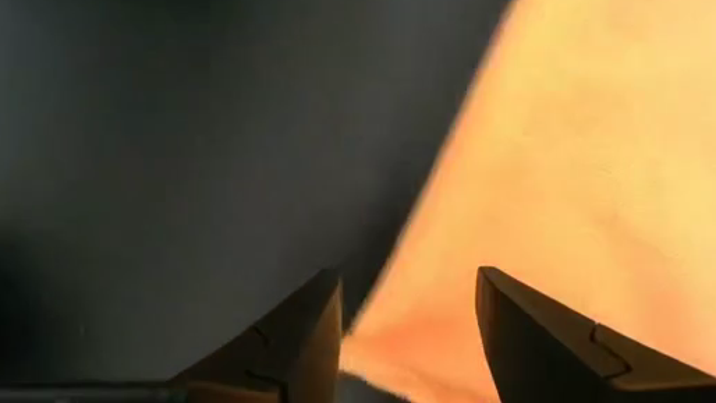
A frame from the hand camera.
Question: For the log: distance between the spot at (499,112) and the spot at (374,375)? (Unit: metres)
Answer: 0.103

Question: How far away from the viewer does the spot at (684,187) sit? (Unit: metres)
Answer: 0.149

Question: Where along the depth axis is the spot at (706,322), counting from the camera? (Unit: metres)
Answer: 0.147

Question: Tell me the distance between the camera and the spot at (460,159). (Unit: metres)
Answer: 0.158

